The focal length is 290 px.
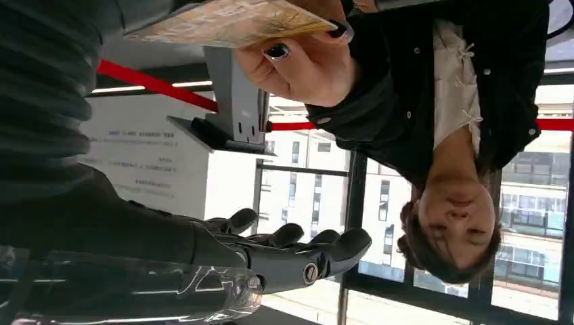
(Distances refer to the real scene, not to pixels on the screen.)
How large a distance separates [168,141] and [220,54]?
8.265 ft

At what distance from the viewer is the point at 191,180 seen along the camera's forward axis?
3.378 metres

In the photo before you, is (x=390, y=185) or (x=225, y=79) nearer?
(x=225, y=79)

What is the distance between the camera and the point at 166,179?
3535 millimetres

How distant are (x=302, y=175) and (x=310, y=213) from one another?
52.5 centimetres

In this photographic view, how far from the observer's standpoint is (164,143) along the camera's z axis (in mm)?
3573

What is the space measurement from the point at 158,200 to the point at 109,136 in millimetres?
1272

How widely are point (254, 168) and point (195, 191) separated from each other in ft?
3.452

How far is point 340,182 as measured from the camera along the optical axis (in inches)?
147.48

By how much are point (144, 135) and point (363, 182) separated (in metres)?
2.807

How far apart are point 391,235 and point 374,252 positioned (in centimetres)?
28.7

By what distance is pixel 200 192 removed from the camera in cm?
331.7

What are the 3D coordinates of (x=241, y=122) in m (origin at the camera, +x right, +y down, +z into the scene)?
(-0.210, -0.193, 1.350)

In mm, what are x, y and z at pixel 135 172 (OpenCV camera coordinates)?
(-1974, 99, 3772)

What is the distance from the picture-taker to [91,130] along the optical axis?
4196 millimetres

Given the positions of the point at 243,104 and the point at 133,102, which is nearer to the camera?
the point at 243,104

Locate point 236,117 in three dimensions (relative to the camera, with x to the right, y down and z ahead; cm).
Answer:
(-22.8, -21.1, 131.0)

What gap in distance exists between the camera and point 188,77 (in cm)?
347.4

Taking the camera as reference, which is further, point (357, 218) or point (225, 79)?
point (357, 218)

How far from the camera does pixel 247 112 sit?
1.400 m

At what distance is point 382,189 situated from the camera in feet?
11.447
